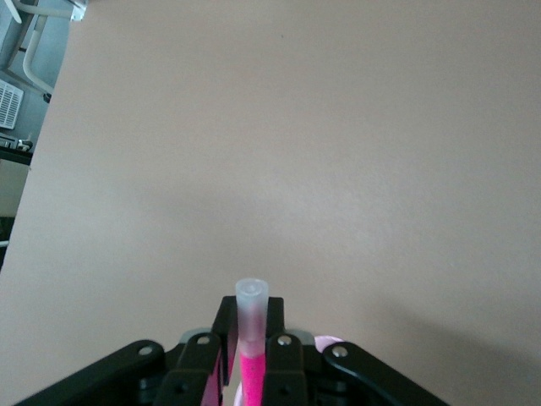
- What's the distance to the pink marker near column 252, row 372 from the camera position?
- 6.7 in
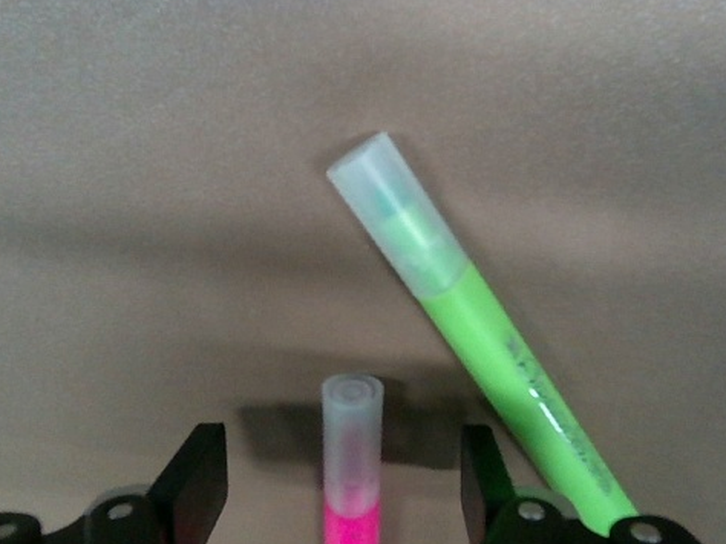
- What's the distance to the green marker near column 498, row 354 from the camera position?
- 5.7 in
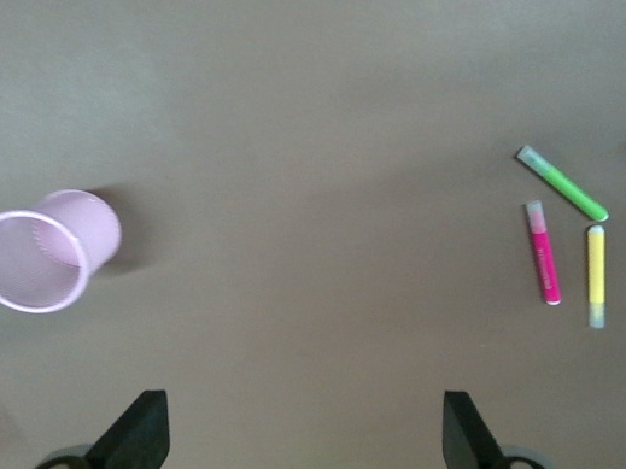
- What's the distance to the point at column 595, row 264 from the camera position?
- 21.0 in
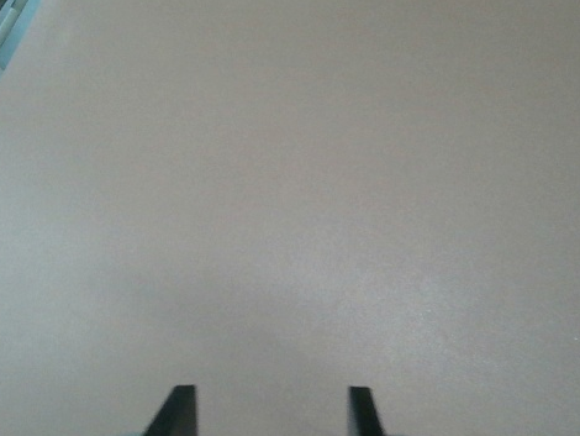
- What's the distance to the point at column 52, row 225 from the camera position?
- 19.0 in
